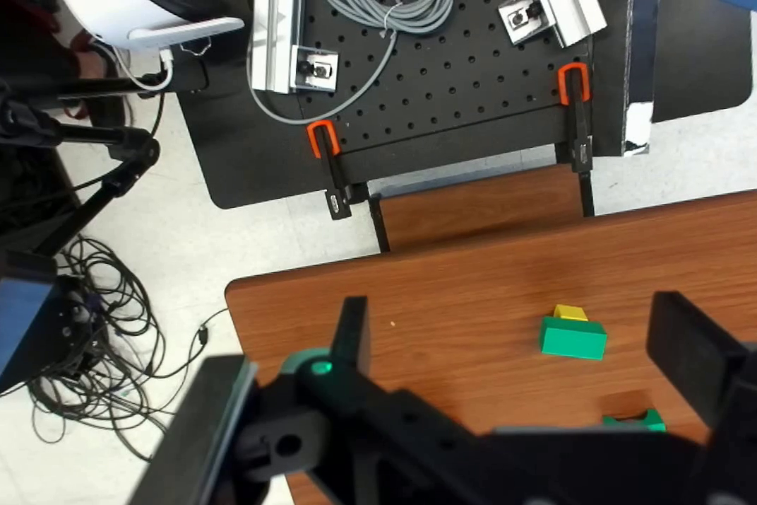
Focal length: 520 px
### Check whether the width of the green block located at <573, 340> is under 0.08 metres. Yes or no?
yes

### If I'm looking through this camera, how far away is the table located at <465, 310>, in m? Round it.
Depth: 0.59 metres.

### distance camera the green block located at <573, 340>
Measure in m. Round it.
0.52 metres or so.

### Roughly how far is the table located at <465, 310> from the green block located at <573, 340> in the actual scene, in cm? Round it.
That's roughly 12 centimetres.

